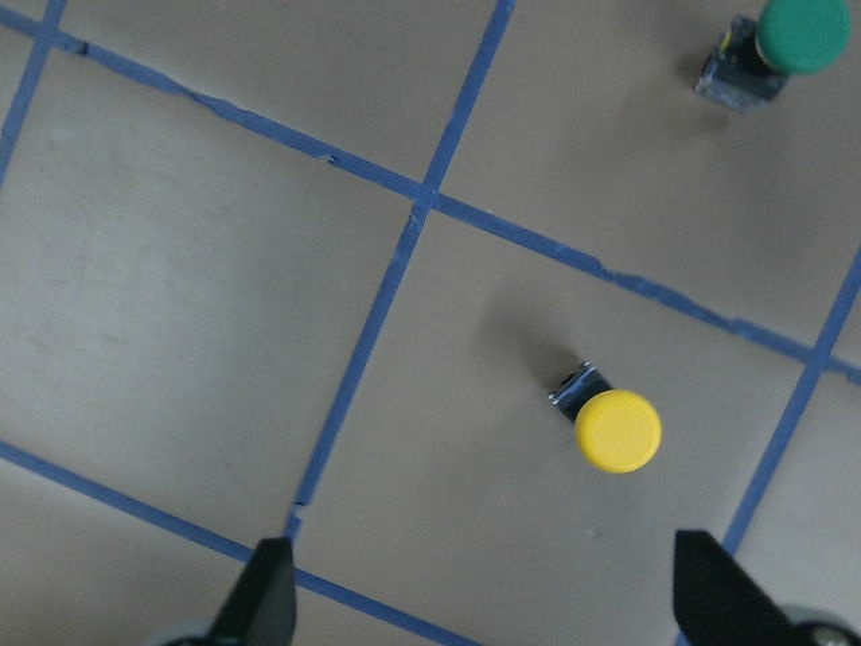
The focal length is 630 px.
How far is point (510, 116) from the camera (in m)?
0.350
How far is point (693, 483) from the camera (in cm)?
36.3
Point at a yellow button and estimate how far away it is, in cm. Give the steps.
Position in the image: (616, 427)
Opposite edges: (581, 449), (657, 411)
Span in the image = √((657 − 581)² + (449 − 411)²) = 85 px
Actual span ≈ 3.8 cm
Distance from the camera = focal length × actual span ÷ span in the image = 630 × 3.8 ÷ 85 = 28.2 cm
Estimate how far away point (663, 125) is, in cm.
34.6
